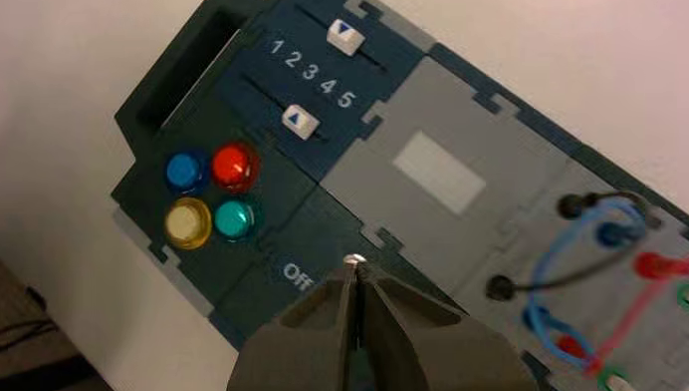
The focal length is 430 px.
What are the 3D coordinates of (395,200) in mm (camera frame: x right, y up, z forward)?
(29, -3, 242)

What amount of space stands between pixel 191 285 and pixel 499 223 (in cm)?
18.6

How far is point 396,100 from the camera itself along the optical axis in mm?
248

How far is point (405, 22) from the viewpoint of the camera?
0.253 m

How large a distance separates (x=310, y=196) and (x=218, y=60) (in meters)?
0.111

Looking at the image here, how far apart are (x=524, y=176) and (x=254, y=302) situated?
169mm

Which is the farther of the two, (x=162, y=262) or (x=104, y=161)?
(x=104, y=161)

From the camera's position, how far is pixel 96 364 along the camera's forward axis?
0.359 metres

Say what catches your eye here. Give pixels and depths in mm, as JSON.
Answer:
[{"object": "bottom slider", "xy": [301, 121], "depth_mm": 243}]

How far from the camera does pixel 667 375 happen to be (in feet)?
0.668

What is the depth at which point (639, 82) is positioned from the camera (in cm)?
30.2

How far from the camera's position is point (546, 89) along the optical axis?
314 millimetres

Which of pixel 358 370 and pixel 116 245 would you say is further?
pixel 116 245

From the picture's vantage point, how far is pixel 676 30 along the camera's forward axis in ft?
0.990

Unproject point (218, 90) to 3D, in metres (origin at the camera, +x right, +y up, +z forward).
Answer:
(-0.081, 0.068, 0.273)

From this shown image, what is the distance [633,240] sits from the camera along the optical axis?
214 millimetres

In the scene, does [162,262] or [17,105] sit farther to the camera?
[17,105]

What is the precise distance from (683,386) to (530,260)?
0.088 meters
